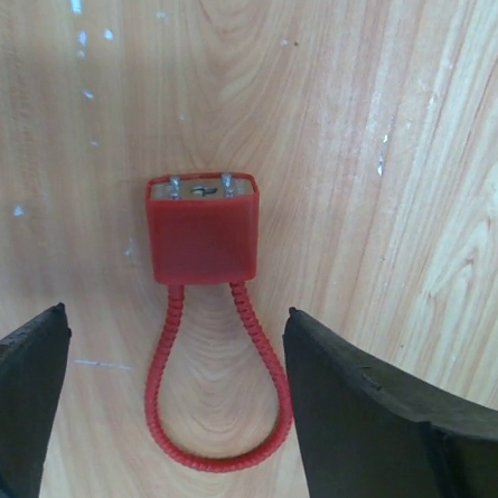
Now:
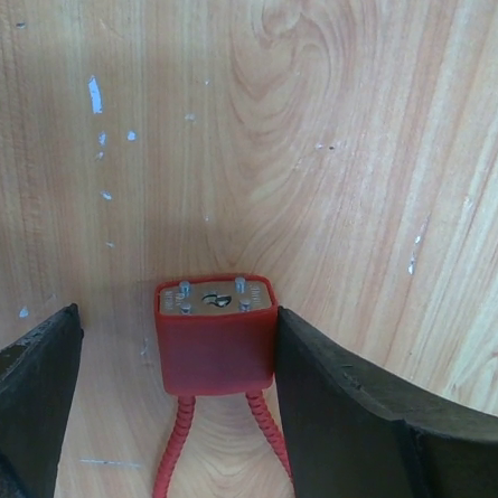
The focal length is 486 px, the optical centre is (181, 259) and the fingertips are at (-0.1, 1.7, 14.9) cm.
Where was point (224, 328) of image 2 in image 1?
[210, 214]
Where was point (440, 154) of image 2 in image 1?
[403, 50]
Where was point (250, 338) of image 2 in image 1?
[235, 225]
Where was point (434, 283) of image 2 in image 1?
[404, 185]
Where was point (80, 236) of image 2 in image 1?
[66, 136]
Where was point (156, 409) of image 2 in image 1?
[143, 311]
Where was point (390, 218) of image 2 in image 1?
[356, 117]
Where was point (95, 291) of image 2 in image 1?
[83, 191]
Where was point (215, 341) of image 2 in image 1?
[203, 228]
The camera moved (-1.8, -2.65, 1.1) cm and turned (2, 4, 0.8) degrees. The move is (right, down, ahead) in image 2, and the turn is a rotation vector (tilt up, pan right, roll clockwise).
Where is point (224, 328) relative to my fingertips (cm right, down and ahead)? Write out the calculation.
In image 1: (210, 214)
Lens distortion: small
Corrected for the turn = (210, 214) rotated by (-2, -4, -0.8) degrees = (175, 231)
Parallax in y = 231 - 328 = -97 px
Pixels from centre = 231 - 259 = -28 px
Depth = (focal length * move down - pixels from centre * move ahead) / parallax = (486 * (-2.65) - (-28) * 1.1) / (-97) = (-1287.9 - (-30.8)) / (-97) = -1257.1 / (-97) = 13.0 cm
Right of the camera = (x - centre x) * depth / focal length = (224 - 181) * 13.0 / 486 = 1.2 cm
Down from the camera = (y - centre y) * depth / focal length = (328 - 259) * 13.0 / 486 = 1.8 cm
From the fingertips = (right, down, depth) - fingertips = (1.2, 1.8, 13.0) - (-0.1, 1.7, 14.9) = (1.3, 0.1, -1.9) cm
Would the fingertips close on that exact spot? maybe
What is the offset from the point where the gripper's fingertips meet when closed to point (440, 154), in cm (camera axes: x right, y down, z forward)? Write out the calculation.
In image 1: (403, 50)
Lens distortion: small
Corrected for the turn = (403, 50) rotated by (-2, -4, -0.8) degrees = (358, 73)
Parallax in x = 358 - 440 = -82 px
Pixels from centre = 358 - 181 = 177 px
Depth = (focal length * move right - pixels from centre * move ahead) / parallax = (486 * (-1.8) - 177 * 1.1) / (-82) = (-874.8 - 194.7) / (-82) = -1069.5 / (-82) = 13.0 cm
Right of the camera = (x - centre x) * depth / focal length = (440 - 181) * 13.0 / 486 = 6.9 cm
Down from the camera = (y - centre y) * depth / focal length = (154 - 259) * 13.0 / 486 = -2.8 cm
From the fingertips = (right, down, depth) - fingertips = (6.9, -2.8, 13.0) - (-0.1, 1.7, 14.9) = (7.0, -4.5, -1.9) cm
Would the fingertips close on that exact spot? no
